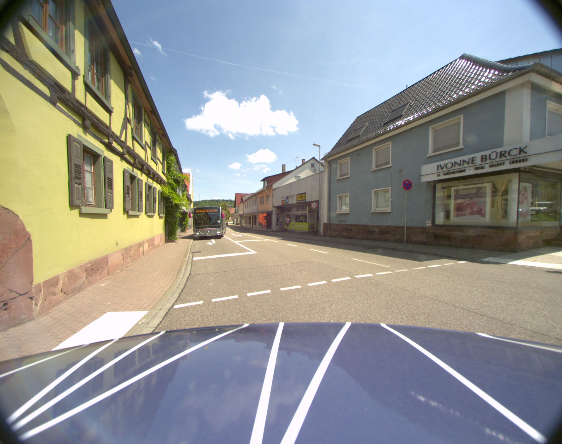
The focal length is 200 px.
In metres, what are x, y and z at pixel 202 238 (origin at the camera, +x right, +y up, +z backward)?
(-8.32, -1.47, -20.70)

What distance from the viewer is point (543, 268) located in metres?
5.83

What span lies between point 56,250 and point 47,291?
736 millimetres

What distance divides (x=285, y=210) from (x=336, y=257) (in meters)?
20.0

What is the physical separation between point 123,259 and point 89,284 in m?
2.18

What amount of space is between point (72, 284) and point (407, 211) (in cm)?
1309

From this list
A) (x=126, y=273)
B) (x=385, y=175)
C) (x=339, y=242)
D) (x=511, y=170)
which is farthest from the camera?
(x=339, y=242)

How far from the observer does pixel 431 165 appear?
31.6ft

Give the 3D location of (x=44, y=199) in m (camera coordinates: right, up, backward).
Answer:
(-4.00, 0.42, -3.32)

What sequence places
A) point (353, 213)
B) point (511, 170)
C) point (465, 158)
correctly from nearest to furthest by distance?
point (511, 170), point (465, 158), point (353, 213)

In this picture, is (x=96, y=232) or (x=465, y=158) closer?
(x=96, y=232)

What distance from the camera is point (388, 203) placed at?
12.1 m

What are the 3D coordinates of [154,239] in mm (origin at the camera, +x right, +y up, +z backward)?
(-6995, -840, -10826)

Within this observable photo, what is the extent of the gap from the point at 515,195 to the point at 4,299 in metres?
13.3

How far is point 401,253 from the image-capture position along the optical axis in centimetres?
897

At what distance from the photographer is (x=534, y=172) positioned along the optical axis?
6964 mm

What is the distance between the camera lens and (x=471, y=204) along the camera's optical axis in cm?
875

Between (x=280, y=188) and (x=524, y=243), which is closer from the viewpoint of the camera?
(x=524, y=243)

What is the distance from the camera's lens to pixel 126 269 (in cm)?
672

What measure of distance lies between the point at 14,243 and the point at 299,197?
65.0 ft

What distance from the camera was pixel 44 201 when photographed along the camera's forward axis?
3.32 m

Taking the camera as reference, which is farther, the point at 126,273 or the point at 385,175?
the point at 385,175

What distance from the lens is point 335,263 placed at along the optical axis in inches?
287
